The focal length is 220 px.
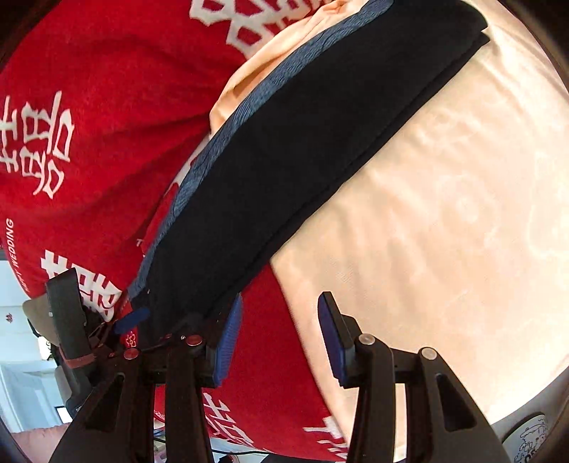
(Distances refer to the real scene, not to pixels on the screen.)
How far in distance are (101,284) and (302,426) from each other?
23.60 inches

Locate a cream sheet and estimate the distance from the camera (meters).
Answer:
(445,214), 0.098 meters

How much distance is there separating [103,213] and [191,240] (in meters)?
0.219

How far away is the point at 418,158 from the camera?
0.360ft

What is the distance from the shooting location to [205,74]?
0.561ft

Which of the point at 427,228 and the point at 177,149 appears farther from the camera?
the point at 177,149

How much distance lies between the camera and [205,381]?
2.51 inches

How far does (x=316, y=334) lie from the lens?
0.147 meters

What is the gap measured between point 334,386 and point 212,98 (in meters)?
0.301

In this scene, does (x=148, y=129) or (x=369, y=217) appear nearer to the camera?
(x=369, y=217)

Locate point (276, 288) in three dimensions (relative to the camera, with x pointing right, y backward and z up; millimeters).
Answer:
(-2, -173, -37)

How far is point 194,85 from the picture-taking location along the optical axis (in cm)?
17.9

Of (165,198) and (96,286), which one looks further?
(96,286)

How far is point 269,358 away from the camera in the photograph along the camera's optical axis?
17.5cm

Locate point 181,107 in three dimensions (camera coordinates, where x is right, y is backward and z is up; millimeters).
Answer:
(-109, -193, 150)

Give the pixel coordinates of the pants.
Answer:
(302, 150)

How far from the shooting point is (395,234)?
0.118 m

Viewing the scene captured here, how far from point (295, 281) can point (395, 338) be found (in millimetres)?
84

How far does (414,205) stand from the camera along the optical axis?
0.363 ft
